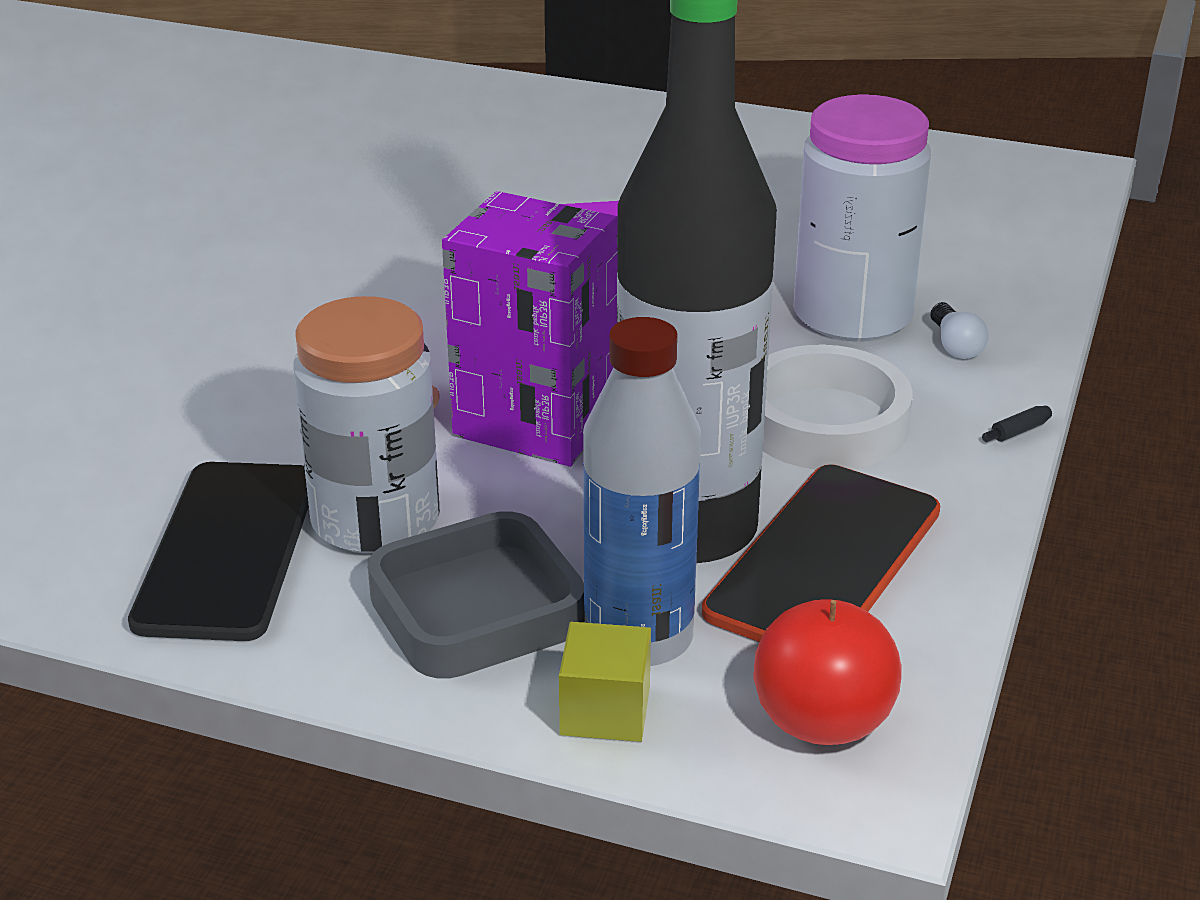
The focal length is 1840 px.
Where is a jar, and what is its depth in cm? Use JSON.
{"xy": [861, 216], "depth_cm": 108.3}
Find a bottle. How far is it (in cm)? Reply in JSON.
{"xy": [642, 492], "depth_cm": 82.9}
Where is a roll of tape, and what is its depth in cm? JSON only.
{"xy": [836, 439], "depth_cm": 101.2}
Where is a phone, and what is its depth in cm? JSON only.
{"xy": [823, 549], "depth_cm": 95.1}
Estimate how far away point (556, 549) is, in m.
0.930
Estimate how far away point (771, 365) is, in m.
1.069
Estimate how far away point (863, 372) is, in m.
1.078
